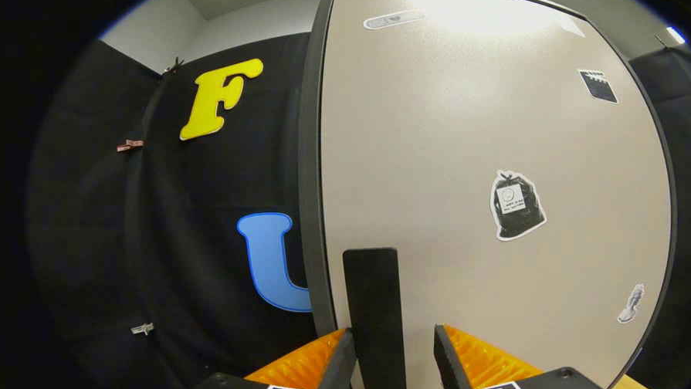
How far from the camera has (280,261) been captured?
61.5 cm

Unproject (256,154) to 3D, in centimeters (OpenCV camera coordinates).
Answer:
(-24.5, -12.7, 65.8)

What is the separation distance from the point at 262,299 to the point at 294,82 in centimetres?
70.4

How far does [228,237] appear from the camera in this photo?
633 millimetres

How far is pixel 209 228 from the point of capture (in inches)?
25.09

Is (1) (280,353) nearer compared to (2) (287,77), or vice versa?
(1) (280,353)

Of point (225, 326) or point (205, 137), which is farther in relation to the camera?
point (205, 137)

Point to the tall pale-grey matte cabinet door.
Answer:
(480, 165)

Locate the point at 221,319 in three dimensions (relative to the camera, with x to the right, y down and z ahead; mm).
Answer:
(-391, 397, 594)

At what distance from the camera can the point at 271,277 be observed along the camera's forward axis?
60.9 cm

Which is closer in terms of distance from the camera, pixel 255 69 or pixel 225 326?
pixel 225 326

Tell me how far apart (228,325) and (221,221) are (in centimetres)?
34.3

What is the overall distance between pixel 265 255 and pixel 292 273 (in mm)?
88

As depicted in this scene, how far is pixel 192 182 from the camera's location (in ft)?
2.152

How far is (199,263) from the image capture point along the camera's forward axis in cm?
62.0

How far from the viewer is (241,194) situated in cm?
64.6

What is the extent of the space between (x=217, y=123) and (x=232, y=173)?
0.201 m

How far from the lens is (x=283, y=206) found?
638 millimetres
